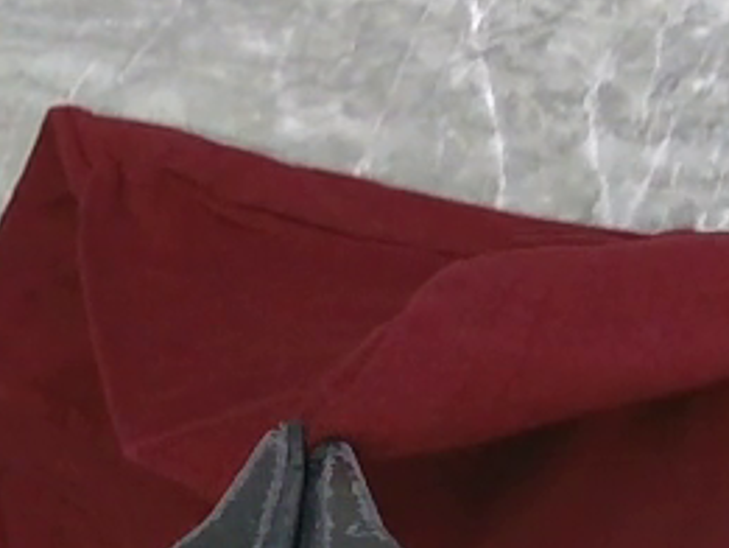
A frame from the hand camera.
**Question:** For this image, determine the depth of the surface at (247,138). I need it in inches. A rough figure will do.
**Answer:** 14 in

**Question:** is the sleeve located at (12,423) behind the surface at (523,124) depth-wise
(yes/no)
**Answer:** no

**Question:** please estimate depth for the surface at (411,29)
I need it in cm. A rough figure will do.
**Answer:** 36 cm

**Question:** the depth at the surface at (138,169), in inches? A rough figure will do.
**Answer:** 13 in

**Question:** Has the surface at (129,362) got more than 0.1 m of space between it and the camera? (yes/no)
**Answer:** yes

